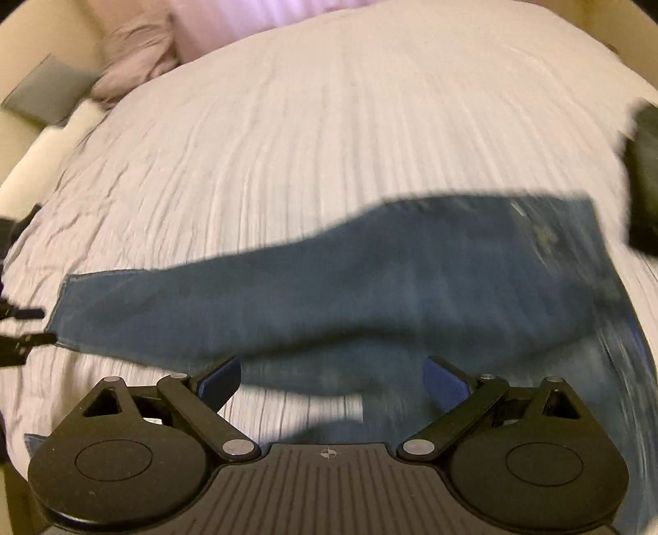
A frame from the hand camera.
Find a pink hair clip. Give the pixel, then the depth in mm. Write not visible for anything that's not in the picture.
not visible
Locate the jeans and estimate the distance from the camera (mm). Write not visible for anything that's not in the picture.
(329, 288), 281mm
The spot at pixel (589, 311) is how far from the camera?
204mm.
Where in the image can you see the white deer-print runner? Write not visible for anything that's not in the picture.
not visible
